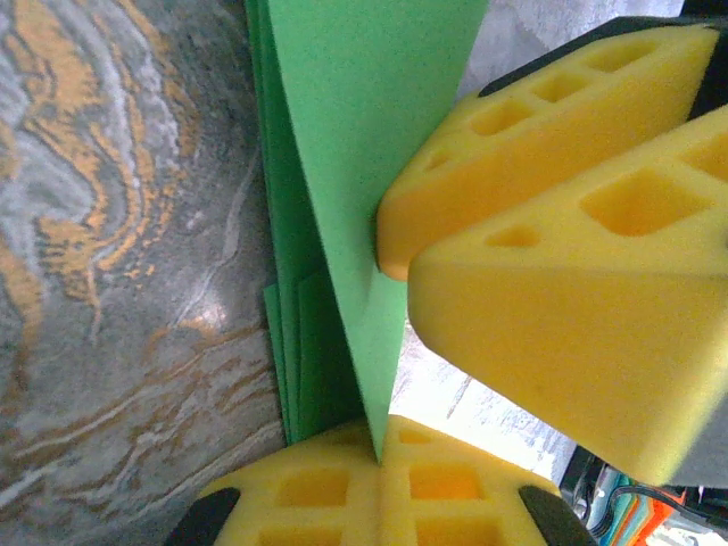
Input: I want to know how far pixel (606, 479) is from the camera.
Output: 37.1 cm.
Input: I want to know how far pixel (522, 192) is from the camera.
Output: 7.3 cm.
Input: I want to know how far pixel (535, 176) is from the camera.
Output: 7.2 cm.
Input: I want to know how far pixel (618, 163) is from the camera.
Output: 5.7 cm.
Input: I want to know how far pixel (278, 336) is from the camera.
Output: 6.9 cm.
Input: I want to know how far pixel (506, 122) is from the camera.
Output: 8.2 cm.
